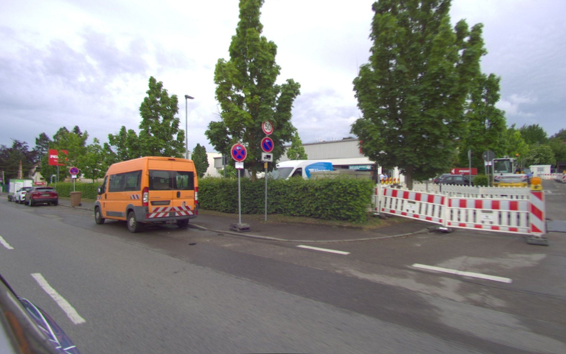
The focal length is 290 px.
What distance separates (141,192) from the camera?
30.9 feet

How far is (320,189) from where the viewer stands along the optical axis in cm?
1056

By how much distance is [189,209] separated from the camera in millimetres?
10494

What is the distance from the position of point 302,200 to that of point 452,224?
4.97m

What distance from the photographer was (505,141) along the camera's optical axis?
22.4 m

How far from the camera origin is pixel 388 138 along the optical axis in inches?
489

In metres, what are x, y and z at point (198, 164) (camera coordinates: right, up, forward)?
(-19.00, 2.58, 69.52)

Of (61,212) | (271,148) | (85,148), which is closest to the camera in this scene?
(271,148)

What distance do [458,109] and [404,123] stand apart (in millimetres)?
1841

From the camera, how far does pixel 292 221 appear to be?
37.3 feet

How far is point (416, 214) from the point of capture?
11.2 m

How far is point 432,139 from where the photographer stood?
33.4 ft

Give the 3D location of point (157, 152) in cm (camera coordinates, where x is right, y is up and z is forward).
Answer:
(-794, 149, 1924)

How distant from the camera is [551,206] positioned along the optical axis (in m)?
7.17

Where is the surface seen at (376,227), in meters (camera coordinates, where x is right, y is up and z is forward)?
(3.16, -1.62, 9.49)

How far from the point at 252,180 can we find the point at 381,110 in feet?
21.2

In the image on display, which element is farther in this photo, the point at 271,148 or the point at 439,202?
the point at 271,148

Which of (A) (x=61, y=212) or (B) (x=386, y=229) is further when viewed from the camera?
(A) (x=61, y=212)

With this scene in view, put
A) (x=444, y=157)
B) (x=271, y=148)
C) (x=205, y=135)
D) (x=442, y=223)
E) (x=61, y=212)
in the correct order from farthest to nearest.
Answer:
(x=61, y=212) > (x=205, y=135) > (x=271, y=148) > (x=444, y=157) > (x=442, y=223)

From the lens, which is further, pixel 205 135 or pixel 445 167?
pixel 205 135

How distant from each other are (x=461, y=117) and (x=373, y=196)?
3.89m

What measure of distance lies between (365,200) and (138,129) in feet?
55.8

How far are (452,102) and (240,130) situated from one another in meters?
8.54
